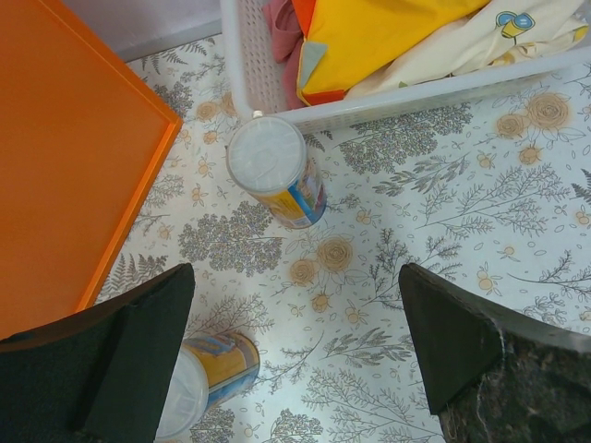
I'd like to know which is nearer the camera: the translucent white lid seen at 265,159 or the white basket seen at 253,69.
Looks like the translucent white lid.
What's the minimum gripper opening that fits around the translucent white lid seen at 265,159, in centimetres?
About 6.3 cm across.
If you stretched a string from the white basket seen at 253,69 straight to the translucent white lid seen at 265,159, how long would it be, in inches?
Estimated: 5.9 in.
